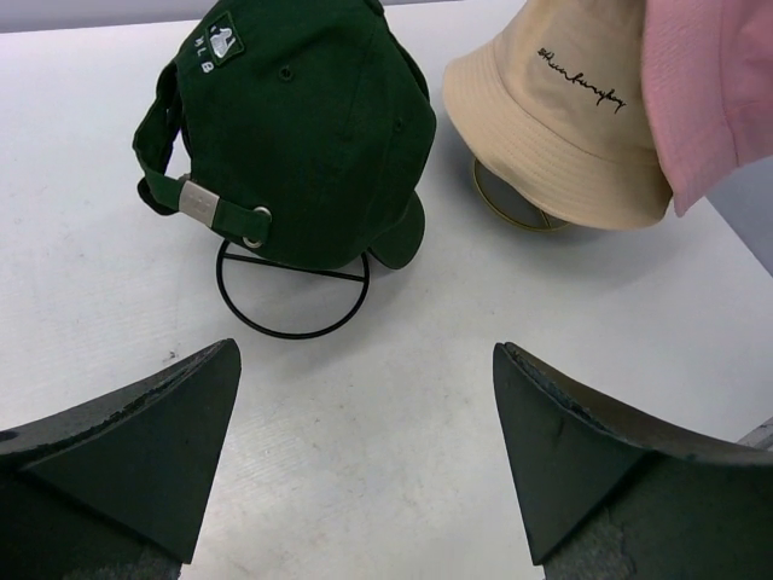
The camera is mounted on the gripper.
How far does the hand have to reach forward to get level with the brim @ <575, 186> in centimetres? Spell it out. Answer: twenty-six centimetres
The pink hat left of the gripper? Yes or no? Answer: no
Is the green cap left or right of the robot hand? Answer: left
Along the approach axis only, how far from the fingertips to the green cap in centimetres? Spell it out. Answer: fourteen centimetres
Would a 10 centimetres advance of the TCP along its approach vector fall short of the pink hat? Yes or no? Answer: yes
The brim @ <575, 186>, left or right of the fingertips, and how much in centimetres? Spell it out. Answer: right seventeen centimetres
